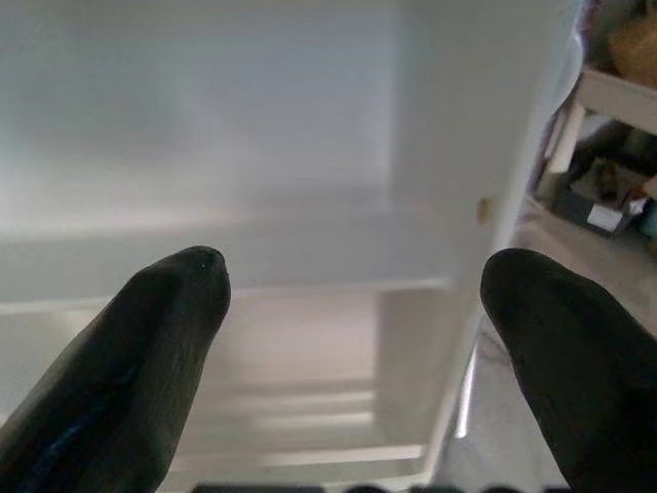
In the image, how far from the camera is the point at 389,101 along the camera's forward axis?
0.263 meters

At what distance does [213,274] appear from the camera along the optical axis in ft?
0.295

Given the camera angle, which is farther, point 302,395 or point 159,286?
point 302,395

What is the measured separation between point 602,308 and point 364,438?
47.9 cm

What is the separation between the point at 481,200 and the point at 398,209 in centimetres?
7.4

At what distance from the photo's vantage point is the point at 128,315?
6.6 cm

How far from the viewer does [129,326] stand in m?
0.064

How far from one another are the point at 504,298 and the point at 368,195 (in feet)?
0.712

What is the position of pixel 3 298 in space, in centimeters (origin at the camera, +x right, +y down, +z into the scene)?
(-21.3, 3.5, 26.9)

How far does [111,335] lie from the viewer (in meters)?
0.063

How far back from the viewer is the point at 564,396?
0.071 m

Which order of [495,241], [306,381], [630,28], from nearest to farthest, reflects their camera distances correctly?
[495,241] < [306,381] < [630,28]

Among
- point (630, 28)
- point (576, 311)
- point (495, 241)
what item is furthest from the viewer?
point (630, 28)

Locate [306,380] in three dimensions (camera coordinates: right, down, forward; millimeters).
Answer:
(-29, 150, 463)

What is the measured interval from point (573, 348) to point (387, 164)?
0.234 m

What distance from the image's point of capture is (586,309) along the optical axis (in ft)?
0.233

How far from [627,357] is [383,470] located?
483 mm

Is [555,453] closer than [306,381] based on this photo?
Yes

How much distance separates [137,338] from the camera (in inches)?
2.46

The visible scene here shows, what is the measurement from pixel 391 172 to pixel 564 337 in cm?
23.3

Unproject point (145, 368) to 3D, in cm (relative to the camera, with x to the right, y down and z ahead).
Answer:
(-2.7, 1.8, 6.1)

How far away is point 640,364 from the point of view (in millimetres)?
61
